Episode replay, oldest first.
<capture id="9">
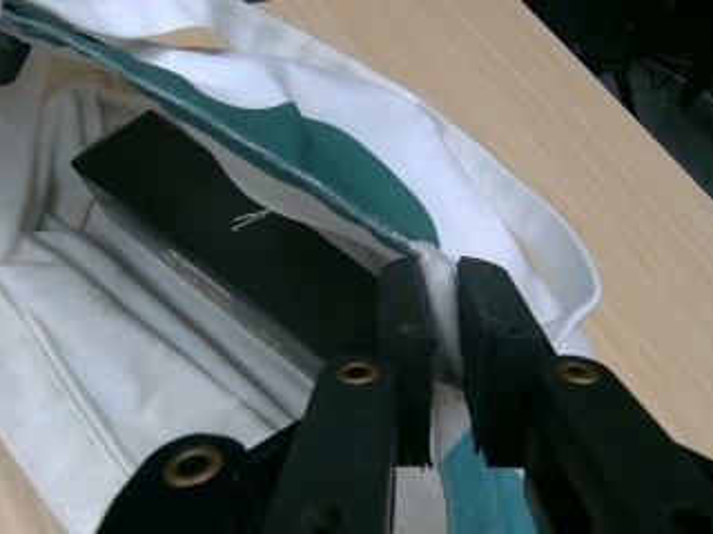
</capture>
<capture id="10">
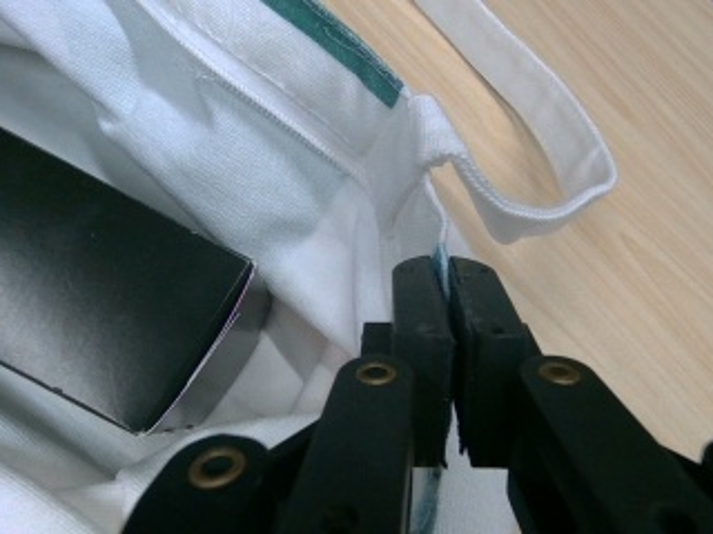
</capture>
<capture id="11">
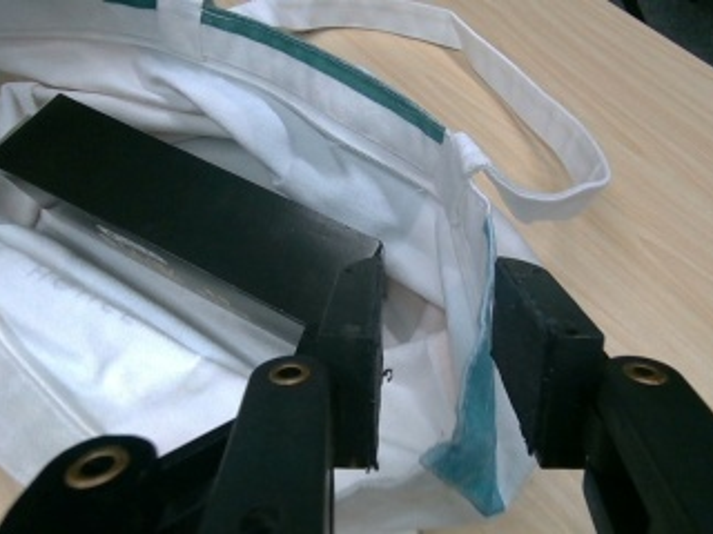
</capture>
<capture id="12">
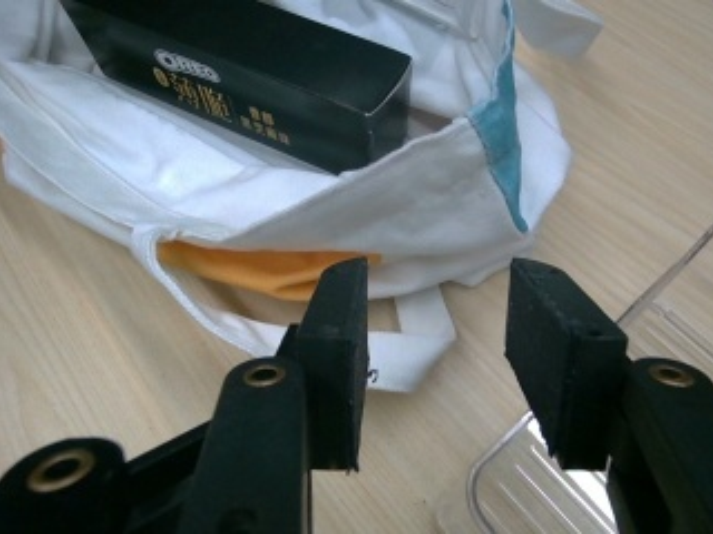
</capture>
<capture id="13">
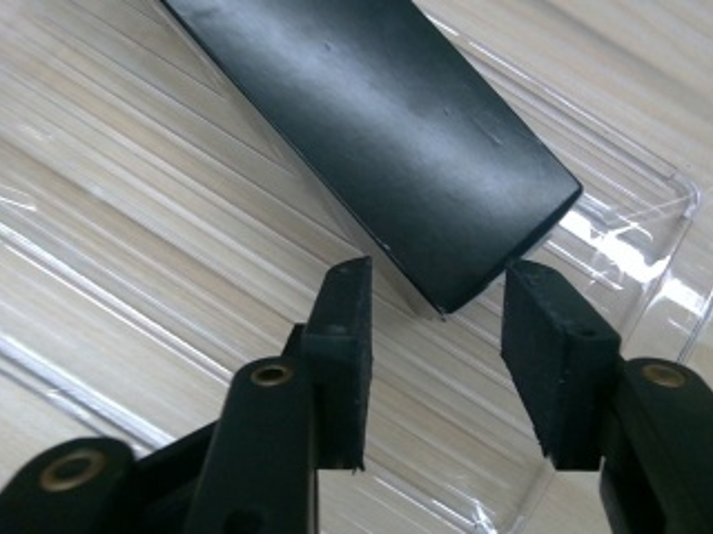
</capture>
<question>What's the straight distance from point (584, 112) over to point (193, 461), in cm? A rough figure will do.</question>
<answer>18 centimetres</answer>
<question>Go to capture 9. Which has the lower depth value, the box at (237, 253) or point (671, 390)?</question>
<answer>the box at (237, 253)</answer>
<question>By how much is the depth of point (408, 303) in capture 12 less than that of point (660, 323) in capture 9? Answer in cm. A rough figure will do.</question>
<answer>9 centimetres</answer>
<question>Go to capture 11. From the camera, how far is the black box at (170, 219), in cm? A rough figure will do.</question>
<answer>22 centimetres</answer>
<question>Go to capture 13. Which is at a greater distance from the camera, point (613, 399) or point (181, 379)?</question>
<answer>point (181, 379)</answer>
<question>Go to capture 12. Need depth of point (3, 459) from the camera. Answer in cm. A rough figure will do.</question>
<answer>20 centimetres</answer>
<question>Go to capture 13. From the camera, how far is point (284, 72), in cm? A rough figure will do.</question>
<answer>13 centimetres</answer>
